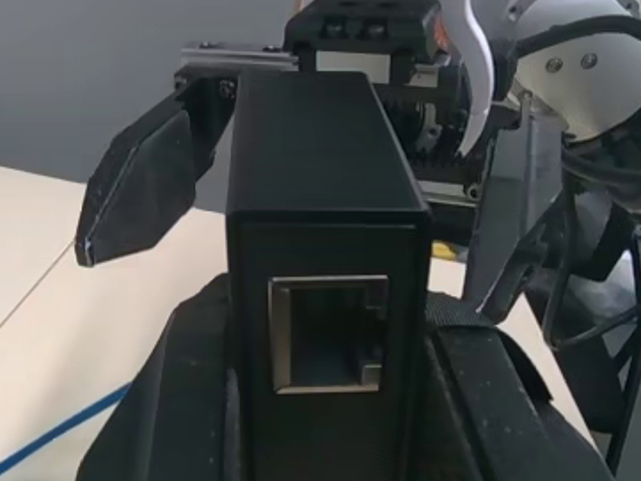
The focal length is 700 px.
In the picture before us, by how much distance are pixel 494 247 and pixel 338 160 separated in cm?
8.4

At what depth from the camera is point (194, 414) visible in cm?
6.6

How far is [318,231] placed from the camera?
7.2 centimetres

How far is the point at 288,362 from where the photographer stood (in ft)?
0.248

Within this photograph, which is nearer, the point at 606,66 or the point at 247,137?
the point at 247,137

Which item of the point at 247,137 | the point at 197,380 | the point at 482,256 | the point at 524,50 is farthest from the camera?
the point at 524,50

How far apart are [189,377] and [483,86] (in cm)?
13.6

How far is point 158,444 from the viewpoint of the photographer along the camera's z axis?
62mm

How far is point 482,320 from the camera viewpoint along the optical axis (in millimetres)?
84

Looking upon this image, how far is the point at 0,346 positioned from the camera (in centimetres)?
42.6

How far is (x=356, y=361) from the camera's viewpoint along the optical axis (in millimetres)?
76

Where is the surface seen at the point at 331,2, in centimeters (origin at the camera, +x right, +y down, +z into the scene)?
(0.2, -6.1, 17.8)

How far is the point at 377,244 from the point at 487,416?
0.064 ft

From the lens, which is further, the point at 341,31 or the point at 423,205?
the point at 341,31

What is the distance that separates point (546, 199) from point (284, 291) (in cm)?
10.9

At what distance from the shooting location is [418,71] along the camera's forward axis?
169 mm

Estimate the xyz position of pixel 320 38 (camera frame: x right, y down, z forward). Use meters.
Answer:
(0.000, -0.050, 0.172)

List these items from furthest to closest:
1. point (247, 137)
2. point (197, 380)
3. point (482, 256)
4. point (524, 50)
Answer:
1. point (524, 50)
2. point (482, 256)
3. point (247, 137)
4. point (197, 380)

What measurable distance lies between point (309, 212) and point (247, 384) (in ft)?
0.067

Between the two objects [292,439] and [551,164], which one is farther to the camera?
[551,164]

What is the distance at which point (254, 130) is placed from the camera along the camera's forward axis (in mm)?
95

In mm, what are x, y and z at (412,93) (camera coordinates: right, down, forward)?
(22, -35, 170)
